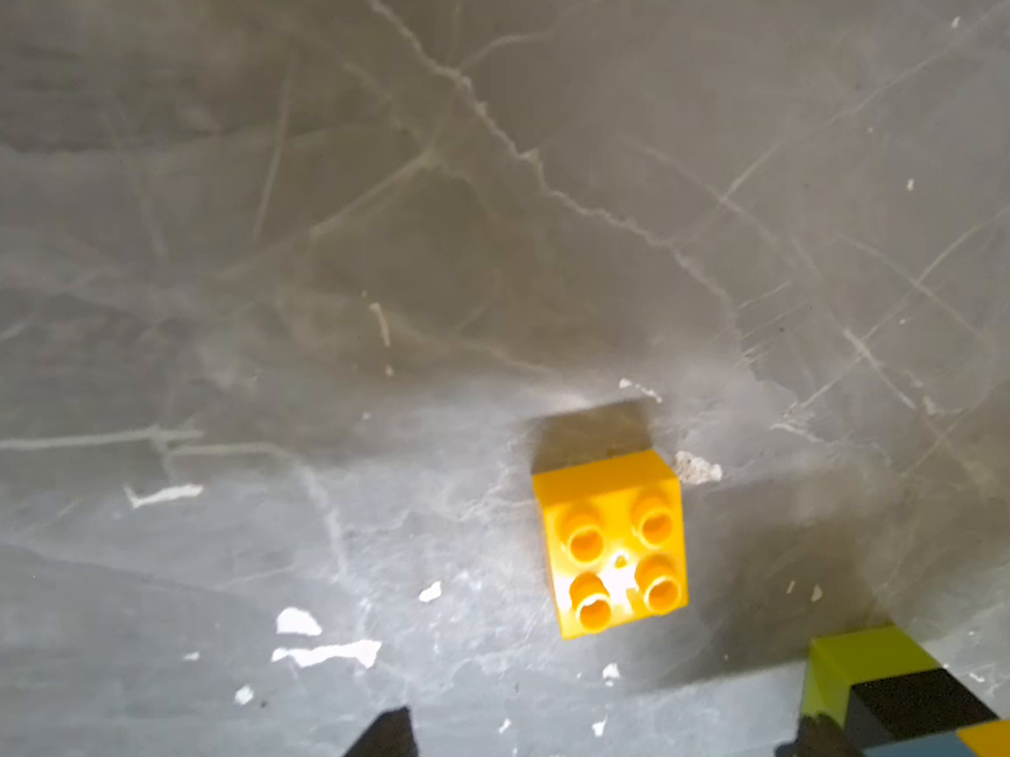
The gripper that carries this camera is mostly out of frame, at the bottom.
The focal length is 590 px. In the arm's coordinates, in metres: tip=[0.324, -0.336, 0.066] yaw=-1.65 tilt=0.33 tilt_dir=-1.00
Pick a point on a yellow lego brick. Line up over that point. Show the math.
Yellow lego brick: pixel (610, 505)
Spot straight below the gripper: (534, 569)
Gap right in the image ≈ 0.014 m
Gap up in the image ≈ 0.022 m
Image right, in the arm's axes = (cos(yaw), sin(yaw)) = (cos(-1.65), sin(-1.65)) = (-0.079, -0.997)
Image up, in the arm's axes = (-sin(yaw), cos(yaw)) = (0.997, -0.079)
Move = gap right × image right + gap up × image up = 0.014 × (-0.079, -0.997) + 0.022 × (0.997, -0.079) = (0.021, -0.016) m
Goal = tip + move = (0.324, -0.336) + (0.021, -0.016) = (0.345, -0.352) m
Distance to move = √(0.021² + (-0.016)²) = 0.026 m
Lined up already (within 0.02 m)? 0.026 ≥ 0.02, so no
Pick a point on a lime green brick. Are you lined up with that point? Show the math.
Lime green brick: pixel (867, 655)
Spot straight below the gripper: (534, 569)
Gap right in the image ≈ 0.096 m
Gap up in the image ≈ -0.036 m
Image right, in the arm's axes = (cos(yaw), sin(yaw)) = (cos(-1.65), sin(-1.65)) = (-0.079, -0.997)
Image up, in the arm's axes = (-sin(yaw), cos(yaw)) = (0.997, -0.079)
Move = gap right × image right + gap up × image up = 0.096 × (-0.079, -0.997) + (-0.036) × (0.997, -0.079) = (-0.043, -0.093) m
Goal = tip + move = (0.324, -0.336) + (-0.043, -0.093) = (0.281, -0.429) m
Distance to move = √((-0.043)² + (-0.093)²) = 0.102 m
Lined up (within 0.02 m)? 0.102 ≥ 0.02, so no
